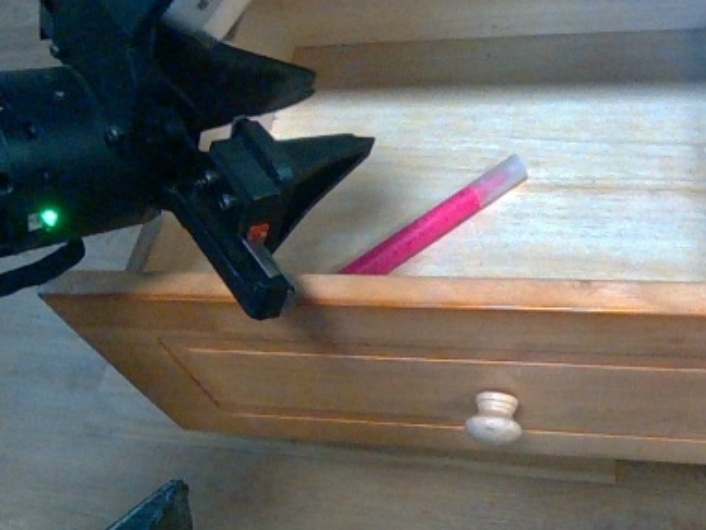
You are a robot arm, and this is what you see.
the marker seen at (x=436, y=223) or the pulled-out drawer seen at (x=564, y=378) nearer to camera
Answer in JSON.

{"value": "pulled-out drawer"}

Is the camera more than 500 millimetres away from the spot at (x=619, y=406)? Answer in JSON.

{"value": false}

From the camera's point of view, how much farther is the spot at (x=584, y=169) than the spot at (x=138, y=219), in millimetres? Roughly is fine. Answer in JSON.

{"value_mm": 147}

